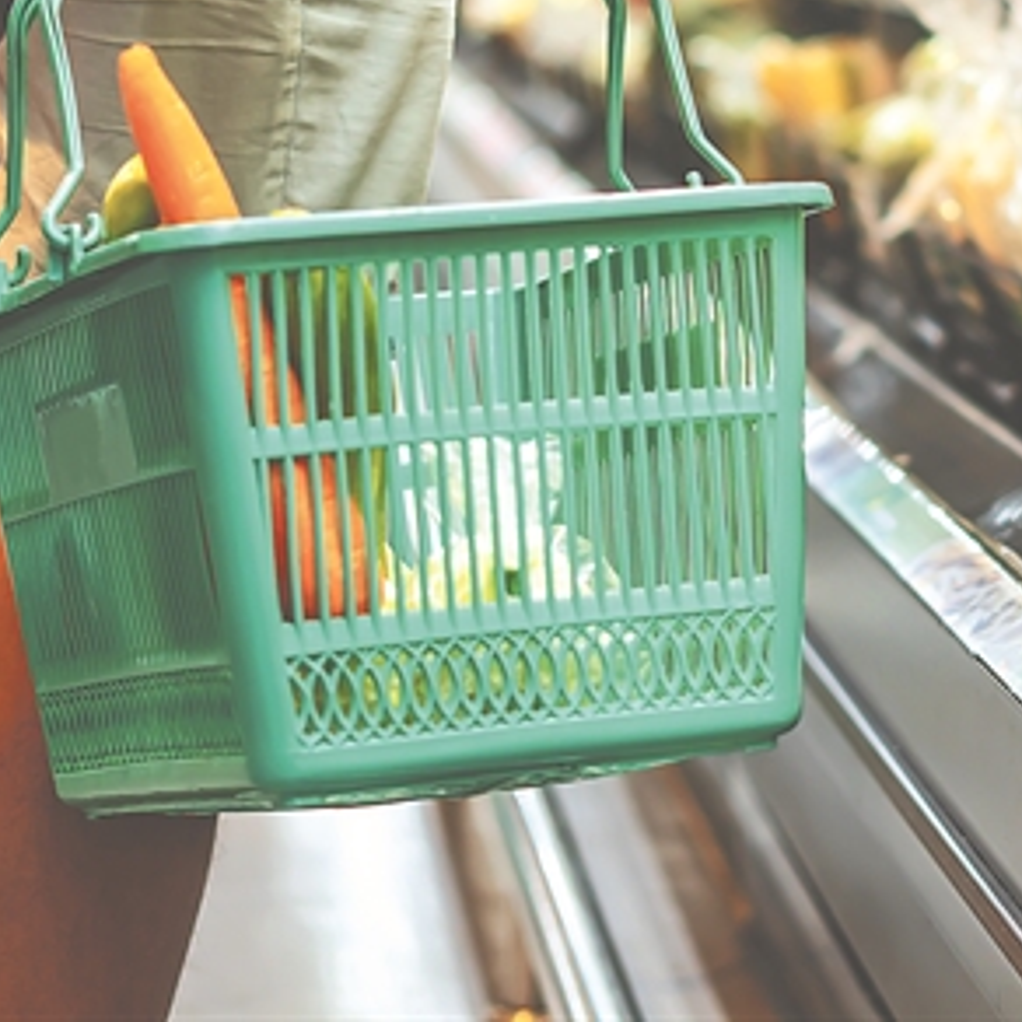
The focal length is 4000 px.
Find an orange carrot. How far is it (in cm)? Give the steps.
Position in the image: (197, 204)
Endpoints: (141, 43), (358, 610)
Span in pixels = sqrt((358 - 141)^2 + (610 - 43)^2) = 607 px
Real span: about 26.1 cm
Distance from the camera = focal length * real span / span in pixels = 4000 * 26.1 / 607 = 172.0 cm
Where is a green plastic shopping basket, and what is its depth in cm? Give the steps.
Position in the image: (404, 460)
Endpoints: (5, 516), (796, 411)
Span in pixels = sqrt((796 - 5)^2 + (516 - 411)^2) = 798 px
Real span: about 32.3 cm
Distance from the camera = focal length * real span / span in pixels = 4000 * 32.3 / 798 = 161.9 cm
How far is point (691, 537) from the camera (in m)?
1.63
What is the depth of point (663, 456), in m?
1.62
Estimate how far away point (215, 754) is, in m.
1.64
